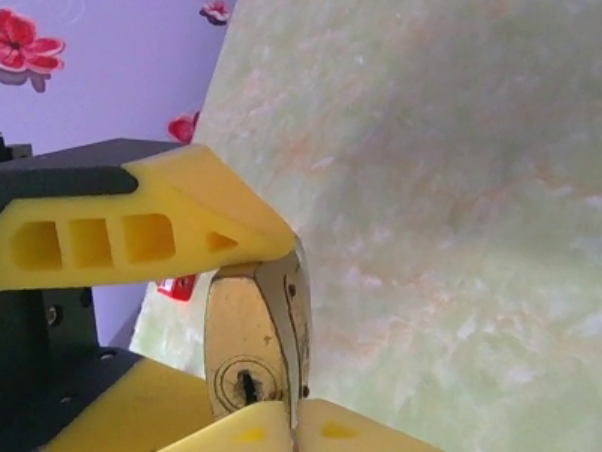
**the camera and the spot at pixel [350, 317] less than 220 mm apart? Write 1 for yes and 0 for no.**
0

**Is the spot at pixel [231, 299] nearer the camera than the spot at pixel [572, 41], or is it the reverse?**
spot at pixel [231, 299]

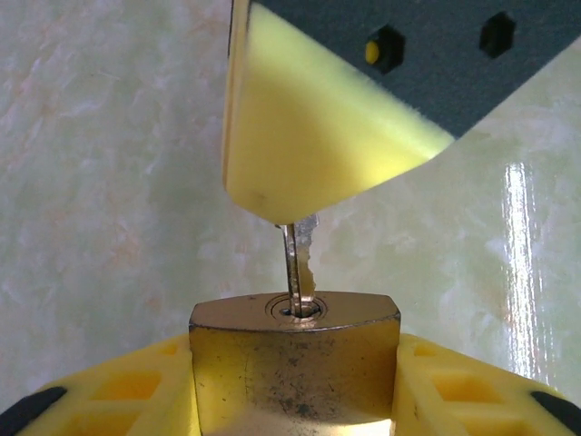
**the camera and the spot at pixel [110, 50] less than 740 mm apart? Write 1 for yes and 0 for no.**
1

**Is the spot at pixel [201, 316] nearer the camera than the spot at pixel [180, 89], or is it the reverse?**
spot at pixel [201, 316]

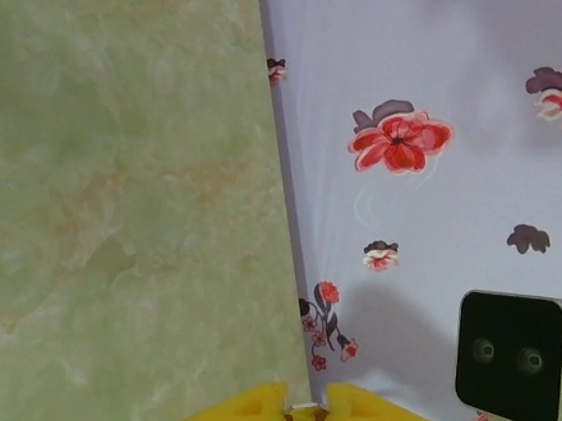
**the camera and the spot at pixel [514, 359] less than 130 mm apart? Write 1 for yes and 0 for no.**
0

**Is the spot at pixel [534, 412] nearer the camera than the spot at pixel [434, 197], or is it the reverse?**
spot at pixel [534, 412]

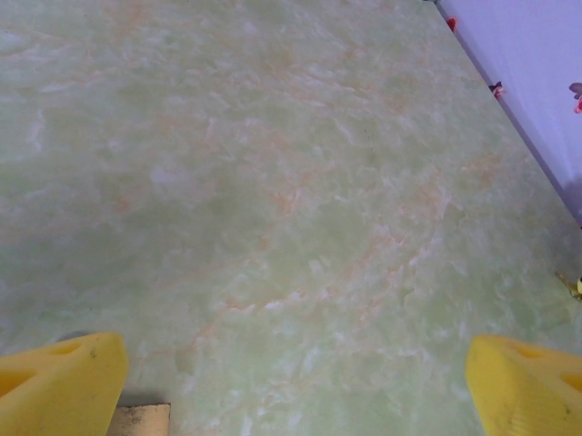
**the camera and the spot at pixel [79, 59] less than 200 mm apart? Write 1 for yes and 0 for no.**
0

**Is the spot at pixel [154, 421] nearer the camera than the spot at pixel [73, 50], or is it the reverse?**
spot at pixel [154, 421]

